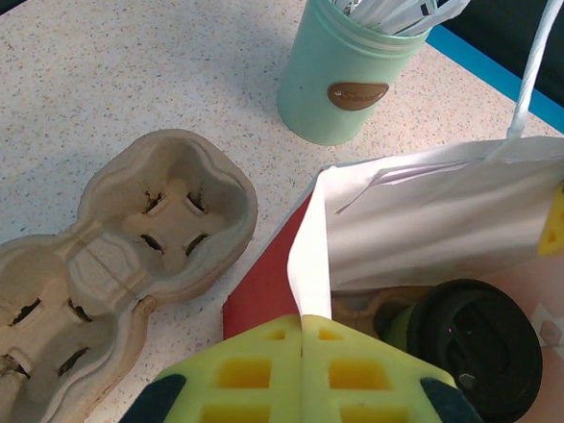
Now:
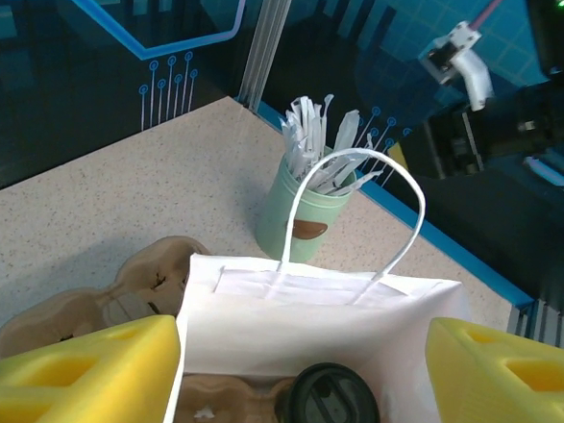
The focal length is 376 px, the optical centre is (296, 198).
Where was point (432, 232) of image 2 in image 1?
[505, 79]
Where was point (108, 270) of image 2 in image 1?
[80, 187]
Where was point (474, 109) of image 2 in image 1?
out of view
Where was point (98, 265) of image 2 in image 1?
[64, 182]
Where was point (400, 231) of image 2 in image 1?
[468, 83]
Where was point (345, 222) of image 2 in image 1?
[396, 78]
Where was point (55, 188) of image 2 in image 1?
out of view
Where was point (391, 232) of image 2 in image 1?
[458, 85]
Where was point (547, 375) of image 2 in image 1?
on the gripper
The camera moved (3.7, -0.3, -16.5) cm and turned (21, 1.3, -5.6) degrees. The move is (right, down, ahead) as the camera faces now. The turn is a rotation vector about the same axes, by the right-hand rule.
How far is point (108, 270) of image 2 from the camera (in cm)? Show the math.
Match in image 1: (80, 187)
Lens distortion: small
With the camera's turn undone = (80, 187) rotated by (-21, -1.3, 5.6) degrees = (53, 307)
Disparity in x = 53 - 108 = -55 px
Pixels from centre = 53 - 296 = -243 px
Depth = (focal length * move right - pixels from centre * move ahead) / disparity = (376 * 3.7 - (-243) * (-16.5)) / (-55) = (1391.2 - 4009.5) / (-55) = -2618.3 / (-55) = 47.6 cm
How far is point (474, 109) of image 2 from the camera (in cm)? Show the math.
Match in image 1: out of view, so can't triangulate
Depth by eye ~ 33.7 cm
